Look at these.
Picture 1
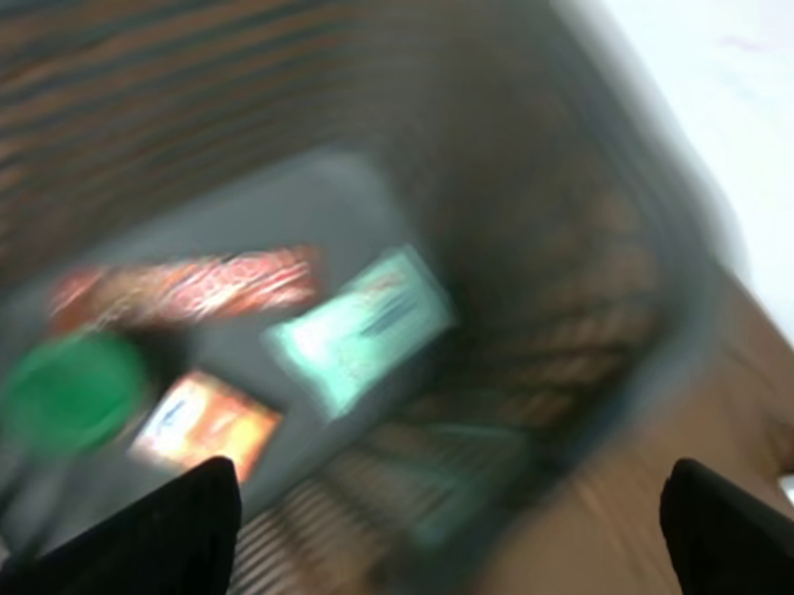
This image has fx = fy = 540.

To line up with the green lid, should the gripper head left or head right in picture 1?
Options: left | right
left
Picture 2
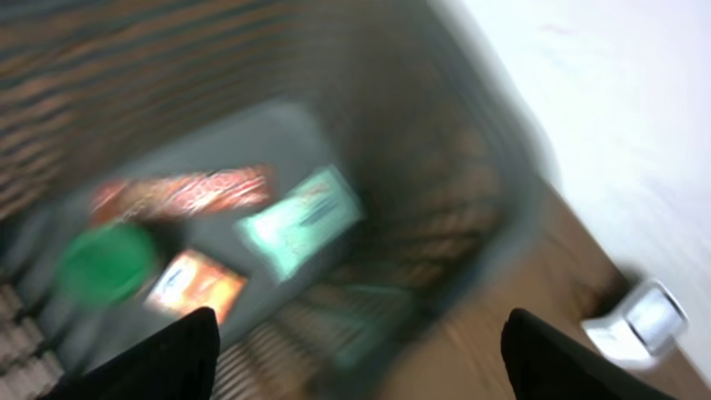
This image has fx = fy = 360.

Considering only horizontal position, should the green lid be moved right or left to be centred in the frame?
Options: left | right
right
